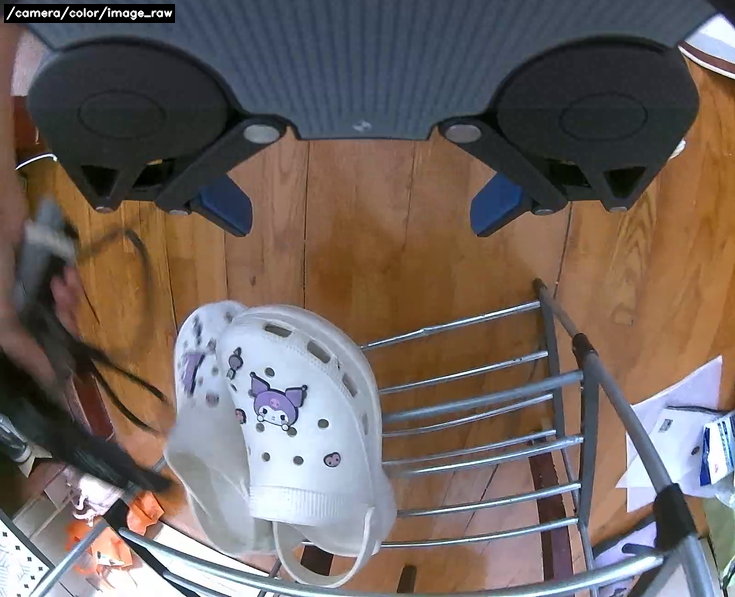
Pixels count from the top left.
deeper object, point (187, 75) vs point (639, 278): point (639, 278)
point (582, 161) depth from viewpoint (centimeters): 6.1
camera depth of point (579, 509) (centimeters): 26.7
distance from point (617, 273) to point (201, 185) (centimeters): 50.2
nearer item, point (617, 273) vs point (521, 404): point (617, 273)
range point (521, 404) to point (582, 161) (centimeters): 50.3
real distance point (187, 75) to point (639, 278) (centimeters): 54.3
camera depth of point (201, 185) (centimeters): 7.9
